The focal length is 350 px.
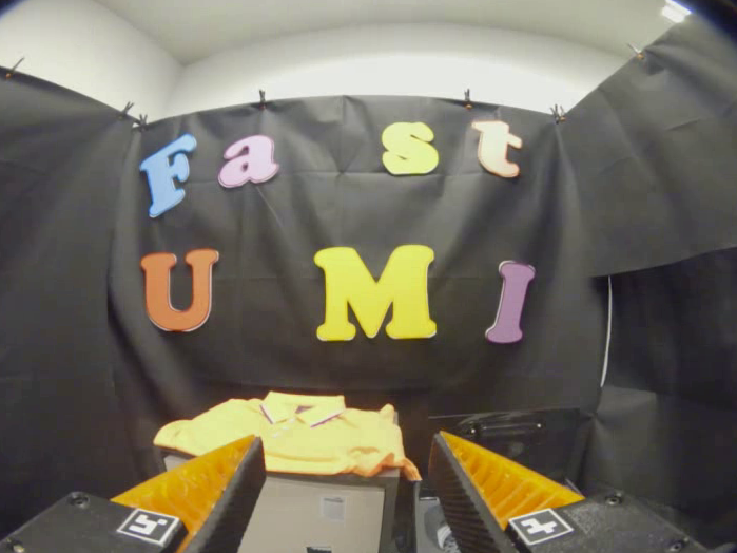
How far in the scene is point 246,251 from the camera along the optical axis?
1.172 metres

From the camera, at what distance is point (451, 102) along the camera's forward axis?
4.081 feet

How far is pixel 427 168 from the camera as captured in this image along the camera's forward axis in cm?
119.5

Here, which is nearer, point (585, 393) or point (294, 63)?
point (585, 393)

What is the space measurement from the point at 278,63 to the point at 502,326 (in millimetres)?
1833

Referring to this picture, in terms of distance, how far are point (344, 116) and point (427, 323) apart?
95.2cm

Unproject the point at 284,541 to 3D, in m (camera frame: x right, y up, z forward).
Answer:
(-0.131, -0.475, 0.376)

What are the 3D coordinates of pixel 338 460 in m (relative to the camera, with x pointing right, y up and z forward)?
(-0.040, -0.292, 0.416)

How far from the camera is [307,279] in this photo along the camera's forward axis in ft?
3.756

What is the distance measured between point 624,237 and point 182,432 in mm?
1330

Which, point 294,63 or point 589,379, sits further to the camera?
point 294,63

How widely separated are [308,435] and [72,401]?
42.42 inches

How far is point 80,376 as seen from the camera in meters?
0.930

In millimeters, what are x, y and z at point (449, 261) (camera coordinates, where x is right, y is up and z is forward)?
(272, 63, 1140)

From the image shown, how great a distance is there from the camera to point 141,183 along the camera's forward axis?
1.259m

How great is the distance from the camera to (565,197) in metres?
1.166

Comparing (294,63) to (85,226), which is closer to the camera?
(85,226)

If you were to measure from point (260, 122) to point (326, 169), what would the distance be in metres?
0.411

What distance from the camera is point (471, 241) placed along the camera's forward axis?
114.7cm

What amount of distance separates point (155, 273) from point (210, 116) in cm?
83.4

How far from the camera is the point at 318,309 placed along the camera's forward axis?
1133mm
